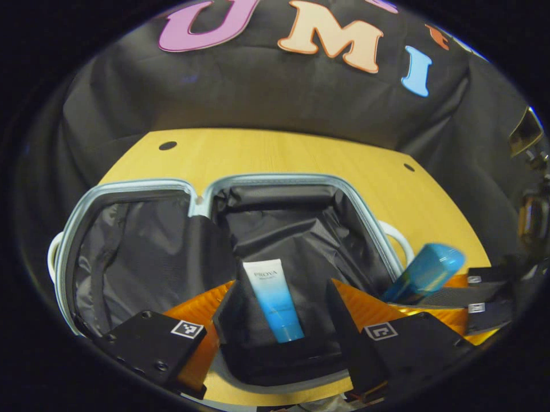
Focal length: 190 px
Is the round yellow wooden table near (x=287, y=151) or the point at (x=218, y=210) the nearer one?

point at (x=218, y=210)

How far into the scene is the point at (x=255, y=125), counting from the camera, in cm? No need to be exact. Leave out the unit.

54

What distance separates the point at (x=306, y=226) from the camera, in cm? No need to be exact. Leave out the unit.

29

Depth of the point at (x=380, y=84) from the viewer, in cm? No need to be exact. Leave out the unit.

42

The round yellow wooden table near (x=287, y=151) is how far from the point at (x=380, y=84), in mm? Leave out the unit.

448

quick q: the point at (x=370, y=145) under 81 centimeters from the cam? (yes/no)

Yes.

